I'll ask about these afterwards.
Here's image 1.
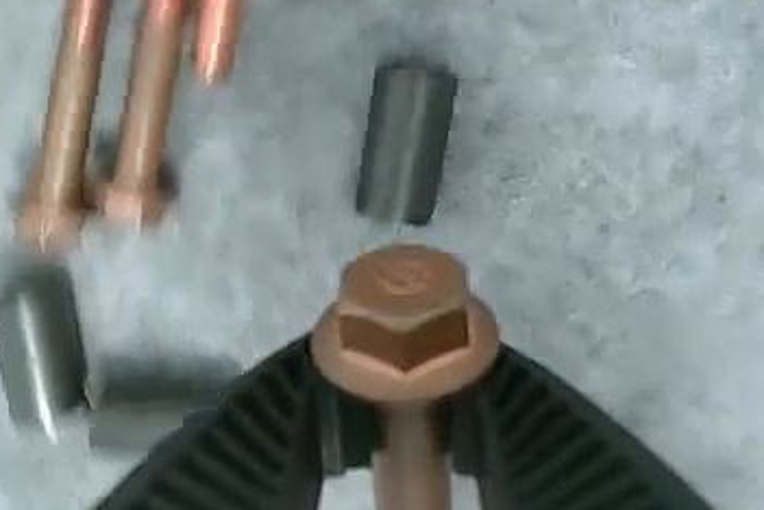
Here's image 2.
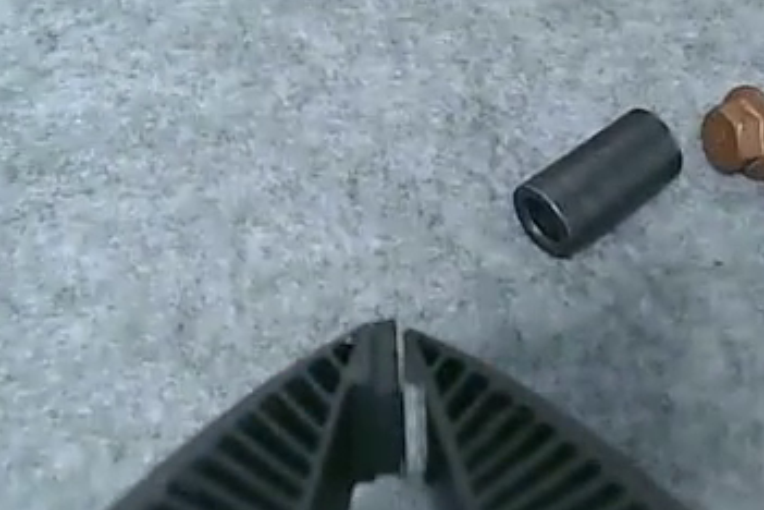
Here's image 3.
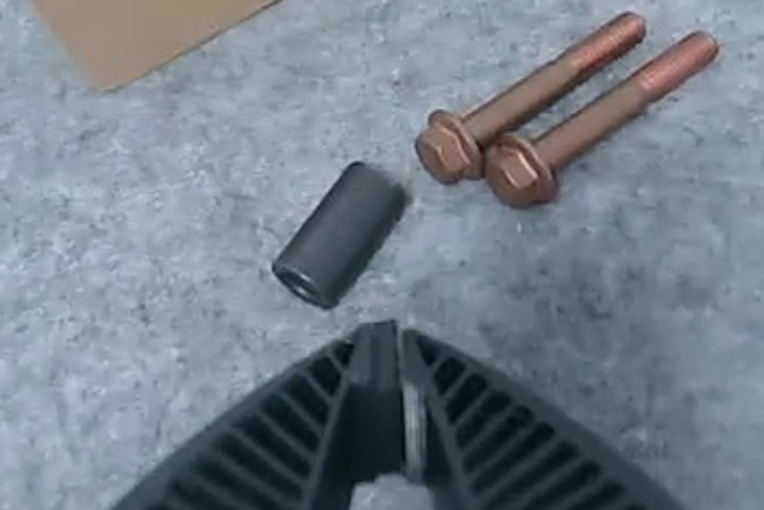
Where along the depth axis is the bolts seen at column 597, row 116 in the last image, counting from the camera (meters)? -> 0.254
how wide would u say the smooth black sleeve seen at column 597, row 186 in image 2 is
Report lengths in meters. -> 0.018
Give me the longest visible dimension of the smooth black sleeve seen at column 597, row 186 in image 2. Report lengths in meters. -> 0.037
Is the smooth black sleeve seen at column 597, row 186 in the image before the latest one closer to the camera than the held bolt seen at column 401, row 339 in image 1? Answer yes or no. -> No.
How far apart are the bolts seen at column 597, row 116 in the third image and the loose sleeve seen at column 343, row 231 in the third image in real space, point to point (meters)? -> 0.072
